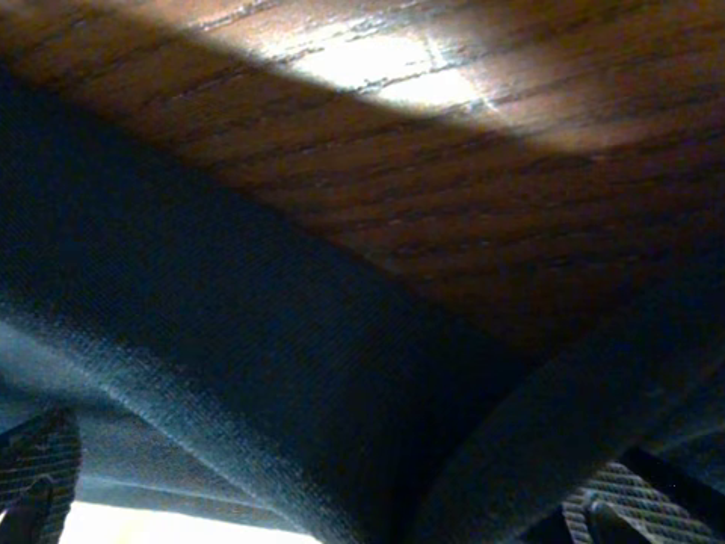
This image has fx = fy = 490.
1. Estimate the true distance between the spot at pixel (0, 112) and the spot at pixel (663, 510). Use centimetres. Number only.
12.0
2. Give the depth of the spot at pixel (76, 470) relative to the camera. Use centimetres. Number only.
9.0
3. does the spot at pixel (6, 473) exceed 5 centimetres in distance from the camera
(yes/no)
Yes.
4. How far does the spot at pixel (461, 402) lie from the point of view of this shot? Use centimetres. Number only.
9.4
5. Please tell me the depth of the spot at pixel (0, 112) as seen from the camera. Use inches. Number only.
3.1
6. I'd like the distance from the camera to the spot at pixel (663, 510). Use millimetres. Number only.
73
